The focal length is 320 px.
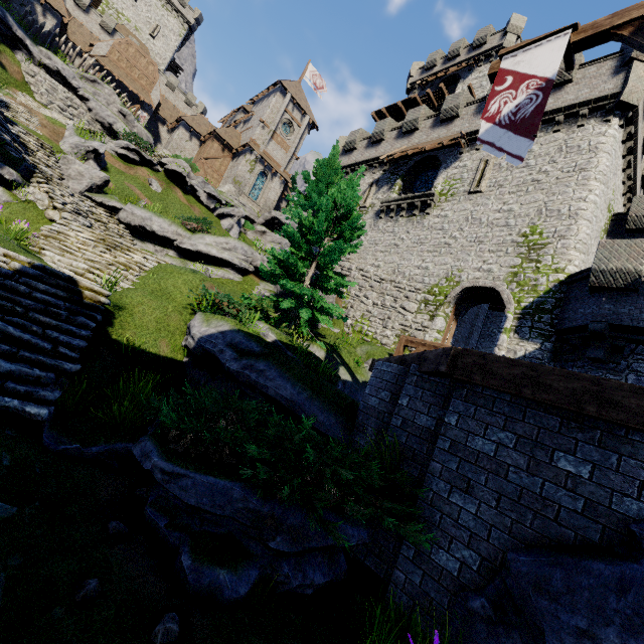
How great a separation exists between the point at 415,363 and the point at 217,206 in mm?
28989

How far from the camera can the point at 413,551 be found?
433 cm

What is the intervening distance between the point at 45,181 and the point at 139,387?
41.0ft

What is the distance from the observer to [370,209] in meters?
24.0

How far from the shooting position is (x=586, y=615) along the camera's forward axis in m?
2.85

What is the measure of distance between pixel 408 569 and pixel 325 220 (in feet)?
37.2

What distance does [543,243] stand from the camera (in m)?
15.0

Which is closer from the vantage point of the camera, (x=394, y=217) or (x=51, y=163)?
(x=51, y=163)

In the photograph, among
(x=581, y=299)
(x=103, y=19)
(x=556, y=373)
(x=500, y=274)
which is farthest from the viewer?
(x=103, y=19)

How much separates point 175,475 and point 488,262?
16.8 metres

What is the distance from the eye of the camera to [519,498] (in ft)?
12.5

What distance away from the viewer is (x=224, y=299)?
1068 centimetres

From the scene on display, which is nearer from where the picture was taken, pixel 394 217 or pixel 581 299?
pixel 581 299

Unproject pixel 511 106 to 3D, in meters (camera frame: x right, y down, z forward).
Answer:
(3.38, -3.85, 5.74)

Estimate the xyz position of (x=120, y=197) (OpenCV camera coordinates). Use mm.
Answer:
(-11699, -7206, 18672)

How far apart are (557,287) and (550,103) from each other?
10852 millimetres

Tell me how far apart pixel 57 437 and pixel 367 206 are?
919 inches

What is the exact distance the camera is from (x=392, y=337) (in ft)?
58.0

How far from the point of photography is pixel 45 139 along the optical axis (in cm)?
1702

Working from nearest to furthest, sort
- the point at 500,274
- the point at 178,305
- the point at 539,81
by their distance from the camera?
1. the point at 539,81
2. the point at 178,305
3. the point at 500,274

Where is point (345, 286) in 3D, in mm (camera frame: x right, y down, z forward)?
(951, -1436, 12945)

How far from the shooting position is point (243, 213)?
29.3 m

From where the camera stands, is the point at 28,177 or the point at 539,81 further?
the point at 28,177
